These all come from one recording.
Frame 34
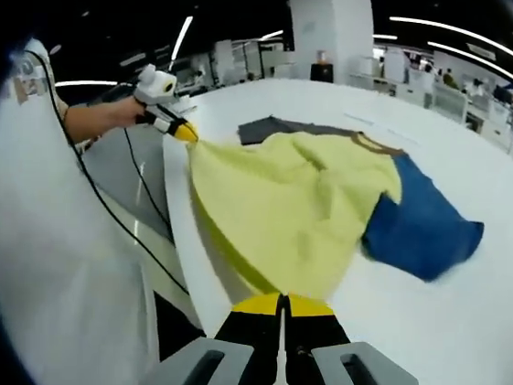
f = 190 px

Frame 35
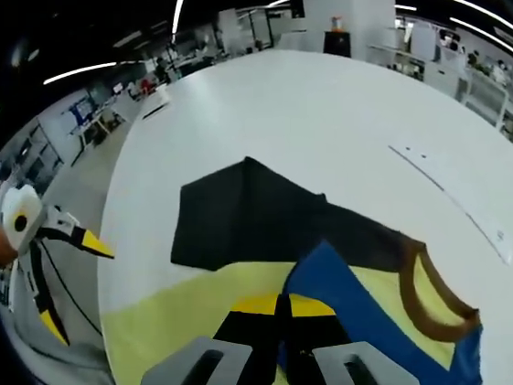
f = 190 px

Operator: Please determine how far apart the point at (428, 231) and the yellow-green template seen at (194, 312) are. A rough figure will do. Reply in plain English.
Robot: The distance is about 29 centimeters.
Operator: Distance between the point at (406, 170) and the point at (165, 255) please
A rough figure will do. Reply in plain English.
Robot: Roughly 37 centimeters.
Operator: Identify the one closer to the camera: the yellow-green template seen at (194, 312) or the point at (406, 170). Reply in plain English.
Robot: The yellow-green template seen at (194, 312) is closer.
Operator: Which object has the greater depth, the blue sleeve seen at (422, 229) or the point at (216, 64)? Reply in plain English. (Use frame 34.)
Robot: The point at (216, 64) is the farther one.
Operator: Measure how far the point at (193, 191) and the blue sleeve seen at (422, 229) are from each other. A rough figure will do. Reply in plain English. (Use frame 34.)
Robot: Estimated: 36 centimeters.
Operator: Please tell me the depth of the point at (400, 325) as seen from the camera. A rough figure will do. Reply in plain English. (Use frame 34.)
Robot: Approximately 11 centimeters.
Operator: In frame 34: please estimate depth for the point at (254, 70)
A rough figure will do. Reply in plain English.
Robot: It's roughly 506 centimeters from the lens.
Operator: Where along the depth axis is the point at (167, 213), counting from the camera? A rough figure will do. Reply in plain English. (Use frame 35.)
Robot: Its depth is about 28 centimeters.
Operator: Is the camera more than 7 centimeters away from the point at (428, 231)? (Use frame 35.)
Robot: yes
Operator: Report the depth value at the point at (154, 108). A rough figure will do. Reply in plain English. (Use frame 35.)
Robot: Somewhere near 82 centimeters.
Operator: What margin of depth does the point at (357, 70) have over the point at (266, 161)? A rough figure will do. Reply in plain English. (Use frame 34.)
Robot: About 199 centimeters.
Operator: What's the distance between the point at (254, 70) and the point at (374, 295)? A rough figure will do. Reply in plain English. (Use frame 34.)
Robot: 625 centimeters or so.
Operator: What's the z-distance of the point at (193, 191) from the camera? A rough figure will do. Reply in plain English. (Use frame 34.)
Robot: Close to 33 centimeters.
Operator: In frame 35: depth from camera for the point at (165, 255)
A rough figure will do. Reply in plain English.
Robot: Estimated at 23 centimeters.
